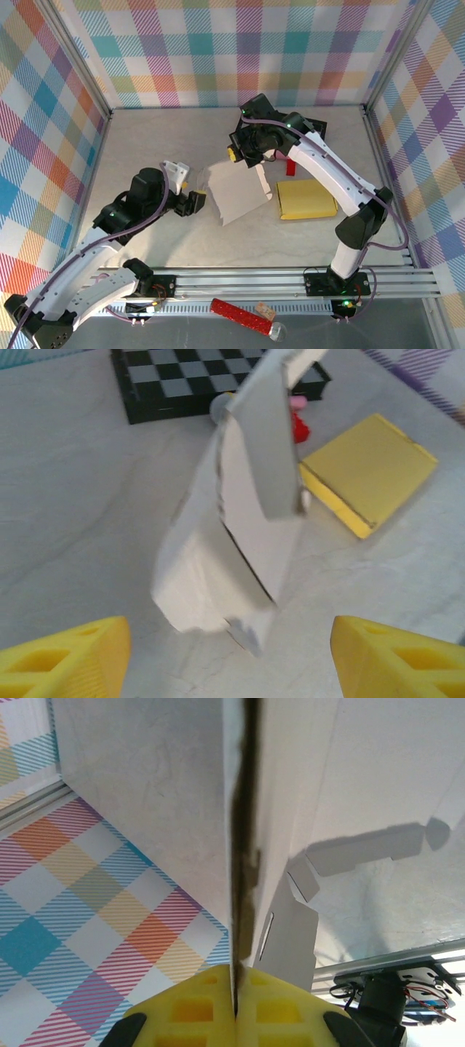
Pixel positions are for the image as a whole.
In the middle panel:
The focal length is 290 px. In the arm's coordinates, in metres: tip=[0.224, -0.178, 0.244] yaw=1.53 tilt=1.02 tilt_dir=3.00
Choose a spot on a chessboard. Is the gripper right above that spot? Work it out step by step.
Chessboard: pixel (182, 378)
Where the gripper would land: (194, 679)
Gap right in the image ≈ -0.045 m
Gap up in the image ≈ 0.411 m
Image right, in the arm's axes = (cos(yaw), sin(yaw)) = (cos(1.53), sin(1.53)) = (0.041, 0.999)
Image up, in the arm's axes = (-sin(yaw), cos(yaw)) = (-0.999, 0.041)
Move = gap right × image right + gap up × image up = -0.045 × (0.041, 0.999) + 0.411 × (-0.999, 0.041) = (-0.412, -0.028) m
Goal = tip + move = (0.224, -0.178) + (-0.412, -0.028) = (-0.188, -0.206) m
Length of the move = √((-0.412)² + (-0.028)²) = 0.413 m
Lined up (within 0.02 m)? 0.413 ≥ 0.02, so no
